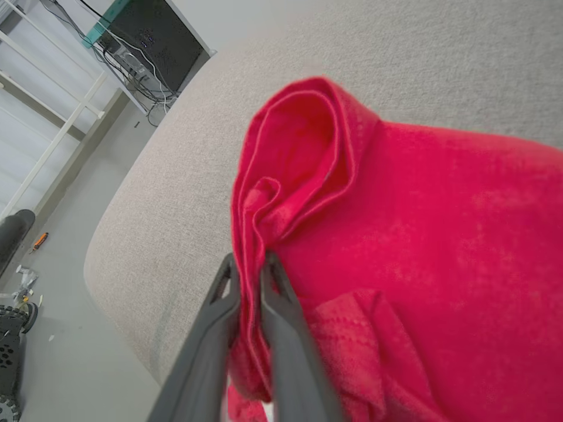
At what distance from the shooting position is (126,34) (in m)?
1.056

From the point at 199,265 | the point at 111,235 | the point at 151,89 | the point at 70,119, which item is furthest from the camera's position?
the point at 70,119

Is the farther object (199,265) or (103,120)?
(103,120)

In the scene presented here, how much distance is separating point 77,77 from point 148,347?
2.135m

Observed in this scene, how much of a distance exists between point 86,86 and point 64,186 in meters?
0.729

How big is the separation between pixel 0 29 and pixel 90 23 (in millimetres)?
985

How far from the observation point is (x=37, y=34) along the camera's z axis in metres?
1.529

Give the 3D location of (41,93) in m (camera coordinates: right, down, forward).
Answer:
(-1.555, -0.768, 1.668)

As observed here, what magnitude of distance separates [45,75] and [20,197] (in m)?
0.866

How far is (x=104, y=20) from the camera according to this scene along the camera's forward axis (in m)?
0.991

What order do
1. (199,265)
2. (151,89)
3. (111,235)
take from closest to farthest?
(199,265) → (111,235) → (151,89)

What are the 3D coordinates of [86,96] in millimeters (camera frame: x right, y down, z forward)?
(-1287, -763, 1753)

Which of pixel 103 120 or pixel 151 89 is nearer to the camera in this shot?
pixel 151 89

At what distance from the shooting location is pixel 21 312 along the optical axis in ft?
4.270

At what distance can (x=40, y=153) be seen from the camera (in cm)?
180.0

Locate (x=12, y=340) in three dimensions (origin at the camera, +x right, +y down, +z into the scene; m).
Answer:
(-1.292, 0.631, 1.212)

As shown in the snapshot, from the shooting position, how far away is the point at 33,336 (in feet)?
4.153

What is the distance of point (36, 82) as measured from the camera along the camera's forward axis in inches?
64.21

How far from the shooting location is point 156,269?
0.276 meters

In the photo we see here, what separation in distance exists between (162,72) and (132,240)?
1.121m

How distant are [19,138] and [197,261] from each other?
7.495 ft

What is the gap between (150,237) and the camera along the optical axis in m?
0.307
